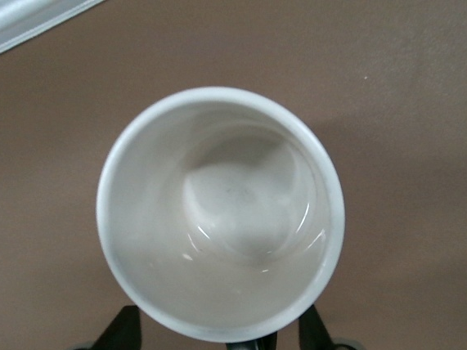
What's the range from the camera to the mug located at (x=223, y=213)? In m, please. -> 0.201 m
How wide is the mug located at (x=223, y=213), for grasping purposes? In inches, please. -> 3.7 in
